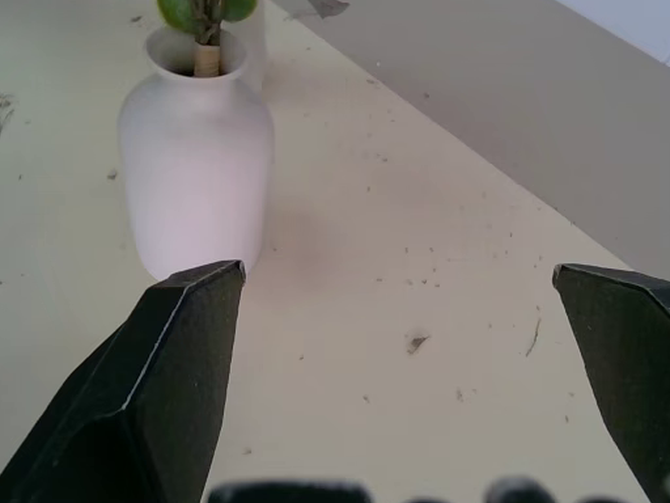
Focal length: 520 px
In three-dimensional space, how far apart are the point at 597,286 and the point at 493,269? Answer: The distance is about 0.30 meters.
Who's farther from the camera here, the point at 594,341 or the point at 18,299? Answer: The point at 18,299 is farther.
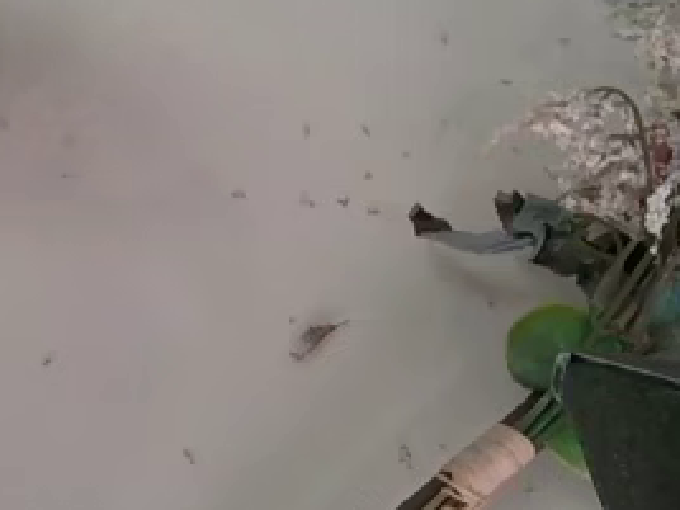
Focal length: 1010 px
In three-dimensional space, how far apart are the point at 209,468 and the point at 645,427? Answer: The distance is about 0.17 meters.
